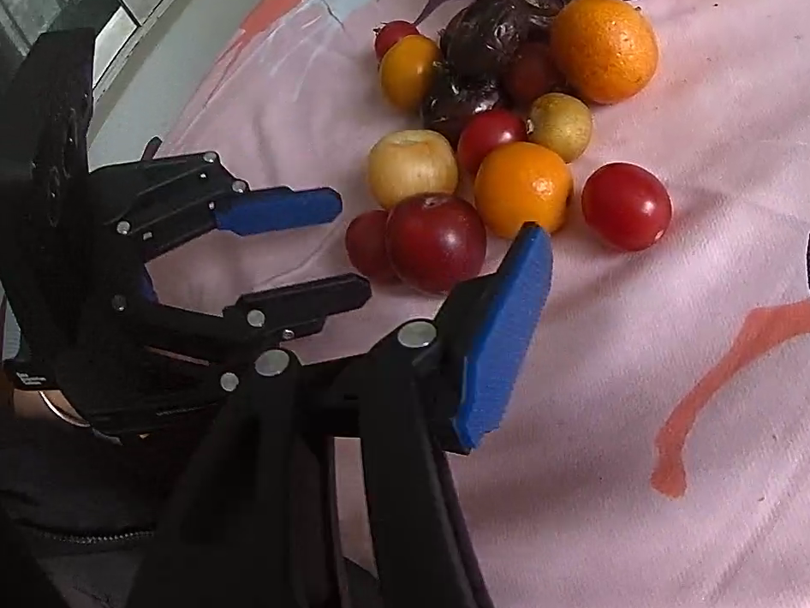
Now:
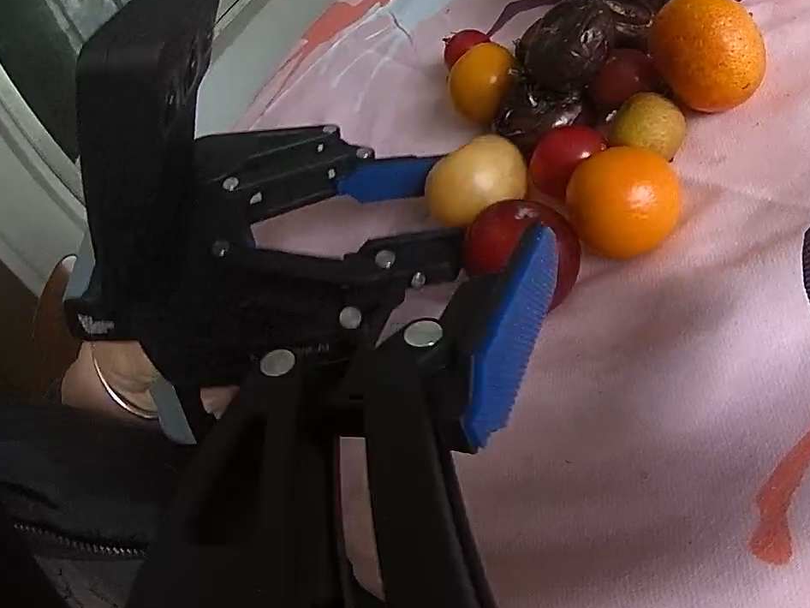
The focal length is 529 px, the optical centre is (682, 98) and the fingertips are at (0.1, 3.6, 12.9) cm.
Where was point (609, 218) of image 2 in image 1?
[516, 201]
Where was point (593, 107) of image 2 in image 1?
[508, 96]
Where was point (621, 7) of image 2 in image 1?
out of view
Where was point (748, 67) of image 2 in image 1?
[638, 63]
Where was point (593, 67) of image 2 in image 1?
[506, 60]
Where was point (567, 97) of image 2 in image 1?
[485, 85]
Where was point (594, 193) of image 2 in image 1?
[497, 185]
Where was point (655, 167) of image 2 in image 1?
[549, 160]
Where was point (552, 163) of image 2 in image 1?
[475, 149]
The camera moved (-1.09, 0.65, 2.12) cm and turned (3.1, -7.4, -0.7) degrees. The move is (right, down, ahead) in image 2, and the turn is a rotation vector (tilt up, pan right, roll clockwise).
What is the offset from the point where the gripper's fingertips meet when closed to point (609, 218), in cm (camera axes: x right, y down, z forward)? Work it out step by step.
Match in image 1: (516, 201)
Lens distortion: too large to triangulate
Depth by eye ≈ 15.6 cm
Right of the camera = (x - centre x) · depth / focal length = (609 - 682) · 15.6 / 529 = -2.2 cm
Down from the camera = (y - centre y) · depth / focal length = (218 - 98) · 15.6 / 529 = 3.5 cm
Offset = (right, down, depth) - fingertips = (-2.2, 3.5, 15.6) - (0.1, 3.6, 12.9) = (-2.3, -0.1, 2.7) cm
Is that point where the fingertips would close? no
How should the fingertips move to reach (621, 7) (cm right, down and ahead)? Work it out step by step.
Match in image 1: out of view, so can't triangulate
Depth by eye ≈ 23.9 cm
Right of the camera = (x - centre x) · depth / focal length = (621 - 682) · 23.9 / 529 = -2.8 cm
Down from the camera = (y - centre y) · depth / focal length = (7 - 98) · 23.9 / 529 = -4.1 cm
Offset = (right, down, depth) - fingertips = (-2.8, -4.1, 23.9) - (0.1, 3.6, 12.9) = (-2.9, -7.7, 11.0) cm
Is that point where the fingertips would close? no
